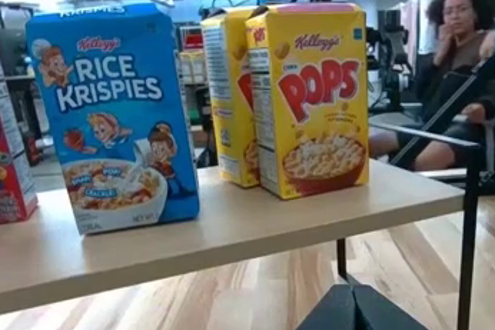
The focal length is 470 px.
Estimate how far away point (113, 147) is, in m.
0.264
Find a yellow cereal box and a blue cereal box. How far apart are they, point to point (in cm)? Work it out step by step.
Yellow cereal box: at (305, 36), depth ≈ 29.4 cm
Blue cereal box: at (102, 49), depth ≈ 24.9 cm
Gap in the image plane ≈ 11.2 cm
Depth gap = 29.4 − 24.9 = 4.5 cm
Distance = √(gap in the image plane² + depth gap²) = √(11.2² + 4.5²) = 12.1 cm
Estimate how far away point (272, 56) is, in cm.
28.9
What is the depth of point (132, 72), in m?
0.256
